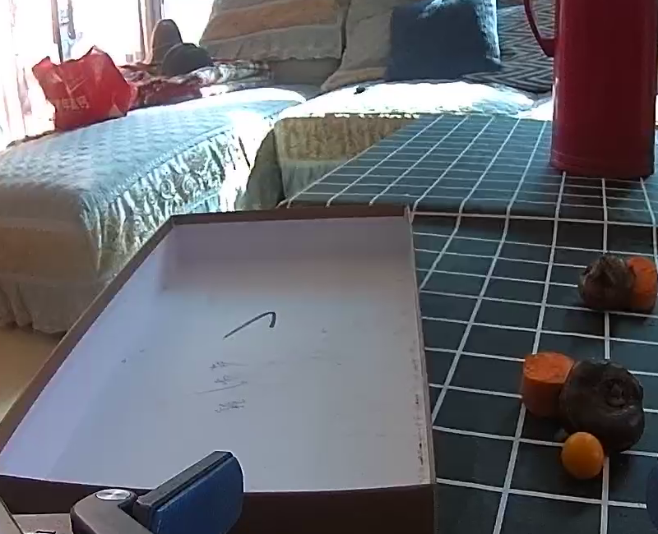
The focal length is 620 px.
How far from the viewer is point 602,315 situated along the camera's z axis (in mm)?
394

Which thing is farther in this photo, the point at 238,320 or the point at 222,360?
the point at 238,320

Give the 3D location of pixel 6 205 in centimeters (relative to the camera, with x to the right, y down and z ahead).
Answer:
(-78.1, -15.5, 132.6)

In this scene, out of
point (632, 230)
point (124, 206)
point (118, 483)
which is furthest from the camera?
point (124, 206)

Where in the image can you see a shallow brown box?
(250,352)

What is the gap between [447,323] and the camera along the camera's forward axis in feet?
1.324

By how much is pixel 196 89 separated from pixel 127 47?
5.171 feet

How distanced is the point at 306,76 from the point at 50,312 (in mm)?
1382

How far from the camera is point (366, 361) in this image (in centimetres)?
36.3

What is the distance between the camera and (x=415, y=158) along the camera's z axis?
2.542 ft

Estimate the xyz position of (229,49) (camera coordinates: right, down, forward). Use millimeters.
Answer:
(-438, -901, 2436)

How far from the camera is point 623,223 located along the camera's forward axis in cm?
50.7

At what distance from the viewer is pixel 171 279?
49.2 cm

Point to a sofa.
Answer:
(413,102)

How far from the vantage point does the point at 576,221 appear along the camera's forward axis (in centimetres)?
52.4

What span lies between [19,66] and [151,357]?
384.4 cm

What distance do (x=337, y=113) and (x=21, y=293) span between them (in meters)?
0.964

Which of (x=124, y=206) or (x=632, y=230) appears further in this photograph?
(x=124, y=206)

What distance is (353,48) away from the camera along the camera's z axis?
2181 mm
